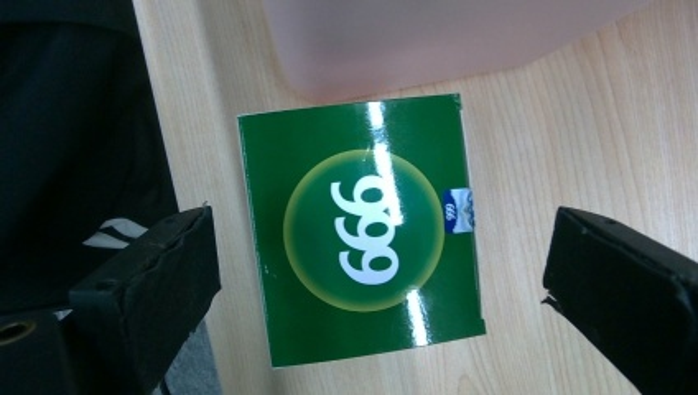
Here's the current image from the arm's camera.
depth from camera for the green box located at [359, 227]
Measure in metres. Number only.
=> 0.121
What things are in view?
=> Green box, pale pinkish container, wooden surface, black gripper fingers, dark fabric
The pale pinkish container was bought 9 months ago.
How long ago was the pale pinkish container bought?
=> 9 months ago
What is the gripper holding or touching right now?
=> Nothing, its fingers are open.
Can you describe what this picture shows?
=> A shiny green box with white 999 lettering lies on a light wooden surface between two black gripper fingers, with part of a pale pinkish container at the top.
